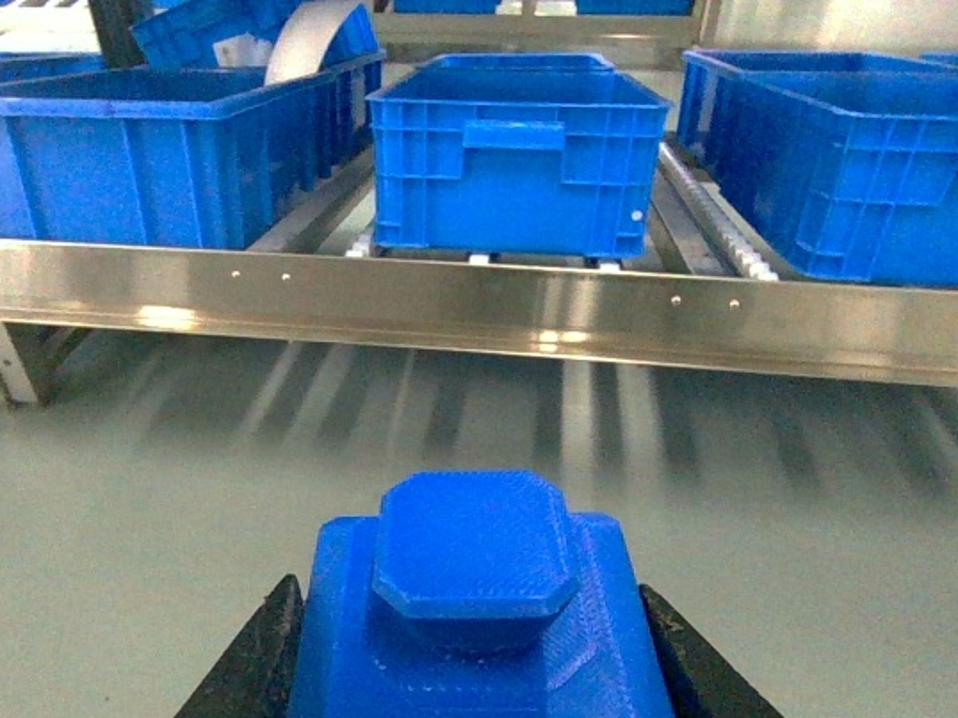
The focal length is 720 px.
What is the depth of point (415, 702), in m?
0.068
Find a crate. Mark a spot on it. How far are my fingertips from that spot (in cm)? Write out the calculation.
Where the fingertips would meet: at (470, 603), depth ≈ 10.0 cm
Crate: at (510, 159), depth ≈ 75.7 cm
Forward = object depth − fingertip depth = 75.7 − 10.0 = 65.7 cm
Right of the fingertips ≈ 9.9 cm
Down from the fingertips ≈ -32.3 cm
Straight-line distance = √(forward² + right² + down²) = √(65.7² + 9.9² + (-32.3)²) = 73.9 cm
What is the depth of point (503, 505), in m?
0.079
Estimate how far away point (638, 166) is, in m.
0.745
